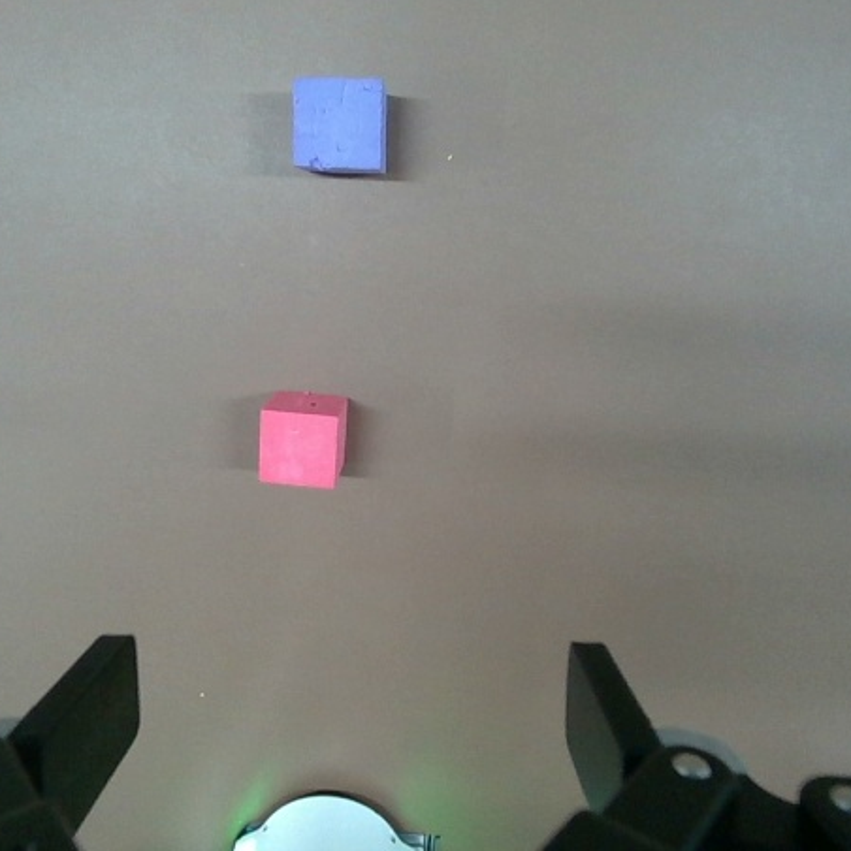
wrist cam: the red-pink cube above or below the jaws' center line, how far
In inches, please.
0.5 inches up
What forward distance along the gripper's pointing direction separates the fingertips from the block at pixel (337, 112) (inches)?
about 14.0 inches
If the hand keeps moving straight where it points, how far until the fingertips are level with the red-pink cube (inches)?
about 15.7 inches
